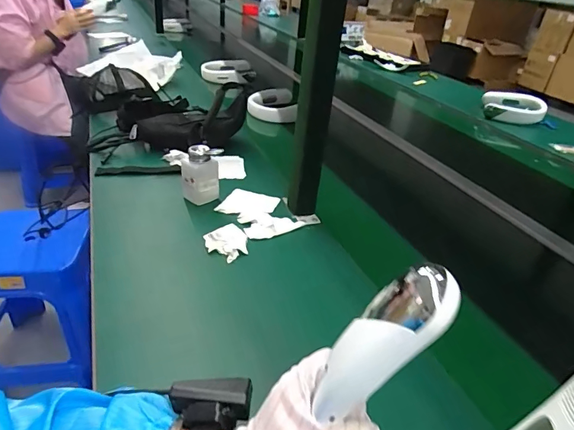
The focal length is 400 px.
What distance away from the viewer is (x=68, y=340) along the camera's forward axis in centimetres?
103.8

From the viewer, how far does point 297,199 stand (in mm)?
757

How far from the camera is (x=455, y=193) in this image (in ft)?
5.298

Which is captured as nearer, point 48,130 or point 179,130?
point 179,130

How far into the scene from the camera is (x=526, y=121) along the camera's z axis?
1437 mm

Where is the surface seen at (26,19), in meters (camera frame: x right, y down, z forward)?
(-1.054, -0.790, 1.635)

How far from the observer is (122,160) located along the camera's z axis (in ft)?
2.993

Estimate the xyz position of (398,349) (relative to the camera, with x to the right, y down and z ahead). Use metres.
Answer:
(0.068, 0.082, 0.246)

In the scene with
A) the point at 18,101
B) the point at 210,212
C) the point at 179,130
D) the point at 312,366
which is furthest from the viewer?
the point at 18,101

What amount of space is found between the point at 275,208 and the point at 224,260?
17.6cm

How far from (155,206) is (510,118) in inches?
50.69

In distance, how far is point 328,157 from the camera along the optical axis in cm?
166.9

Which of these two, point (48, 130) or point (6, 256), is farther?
point (48, 130)

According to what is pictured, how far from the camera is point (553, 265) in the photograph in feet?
4.947

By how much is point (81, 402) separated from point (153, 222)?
398mm

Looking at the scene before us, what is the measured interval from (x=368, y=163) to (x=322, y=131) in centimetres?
96.6

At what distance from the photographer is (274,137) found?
1280 mm

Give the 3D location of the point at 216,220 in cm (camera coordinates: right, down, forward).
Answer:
(-12.7, 0.9, 73.3)

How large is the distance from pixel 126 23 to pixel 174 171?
214.1 cm

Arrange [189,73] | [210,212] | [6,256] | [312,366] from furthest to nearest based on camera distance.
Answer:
[189,73] > [6,256] > [210,212] > [312,366]

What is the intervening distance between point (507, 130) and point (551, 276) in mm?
582

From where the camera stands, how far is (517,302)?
1.613 metres

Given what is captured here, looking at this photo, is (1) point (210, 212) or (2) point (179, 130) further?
(2) point (179, 130)
